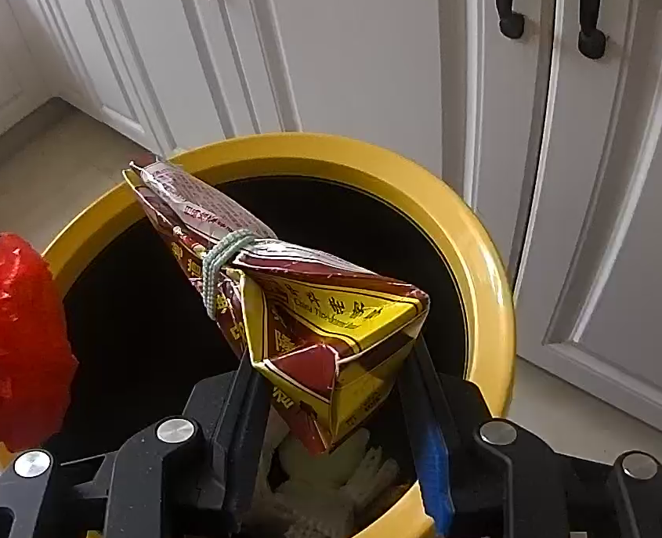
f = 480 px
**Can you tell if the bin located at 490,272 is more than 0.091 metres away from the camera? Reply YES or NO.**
YES.

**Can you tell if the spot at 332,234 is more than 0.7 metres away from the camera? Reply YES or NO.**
NO.

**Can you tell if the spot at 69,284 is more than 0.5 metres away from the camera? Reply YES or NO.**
NO.

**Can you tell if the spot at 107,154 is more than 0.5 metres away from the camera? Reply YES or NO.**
YES.

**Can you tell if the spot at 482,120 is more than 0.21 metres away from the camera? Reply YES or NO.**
YES.

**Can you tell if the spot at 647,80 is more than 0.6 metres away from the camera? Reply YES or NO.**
NO.

